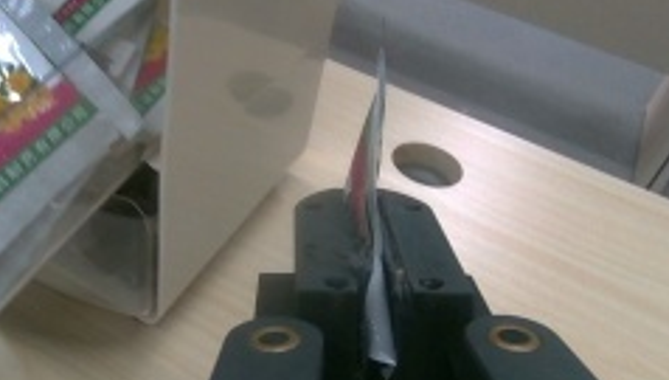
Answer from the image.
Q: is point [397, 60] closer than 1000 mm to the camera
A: Nope.
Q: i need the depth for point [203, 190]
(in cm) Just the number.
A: 24.6
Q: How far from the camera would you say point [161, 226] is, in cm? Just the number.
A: 22.3
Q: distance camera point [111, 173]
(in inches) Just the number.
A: 7.5
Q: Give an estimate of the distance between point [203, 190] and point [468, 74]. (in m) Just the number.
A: 1.759
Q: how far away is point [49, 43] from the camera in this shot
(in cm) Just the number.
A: 16.9
